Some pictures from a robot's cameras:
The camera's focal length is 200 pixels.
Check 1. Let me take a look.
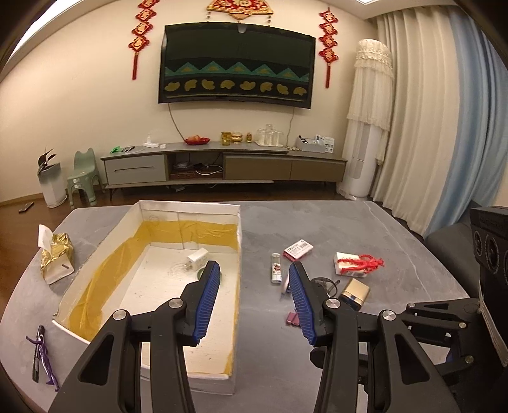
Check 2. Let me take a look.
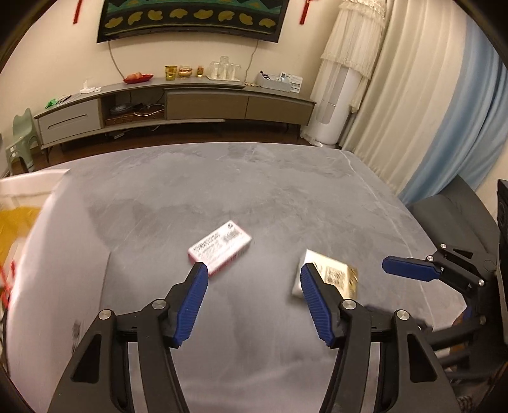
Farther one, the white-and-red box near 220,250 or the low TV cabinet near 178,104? The low TV cabinet
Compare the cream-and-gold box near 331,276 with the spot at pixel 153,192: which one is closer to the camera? The cream-and-gold box near 331,276
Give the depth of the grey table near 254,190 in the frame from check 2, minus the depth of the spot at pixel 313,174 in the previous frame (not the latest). -55.6 in
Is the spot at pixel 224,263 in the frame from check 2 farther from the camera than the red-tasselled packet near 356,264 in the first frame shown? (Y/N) N
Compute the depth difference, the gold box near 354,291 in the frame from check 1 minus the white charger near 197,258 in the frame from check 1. -3.1 in
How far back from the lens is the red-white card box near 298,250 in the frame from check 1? 17.3 in
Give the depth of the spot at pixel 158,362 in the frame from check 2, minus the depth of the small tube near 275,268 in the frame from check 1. -13.6 in
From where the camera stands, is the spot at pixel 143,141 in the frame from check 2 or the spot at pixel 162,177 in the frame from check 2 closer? The spot at pixel 162,177 in the frame from check 2
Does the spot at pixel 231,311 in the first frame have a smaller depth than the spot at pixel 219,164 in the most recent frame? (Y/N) Y
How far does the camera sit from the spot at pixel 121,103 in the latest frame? 43.8 in
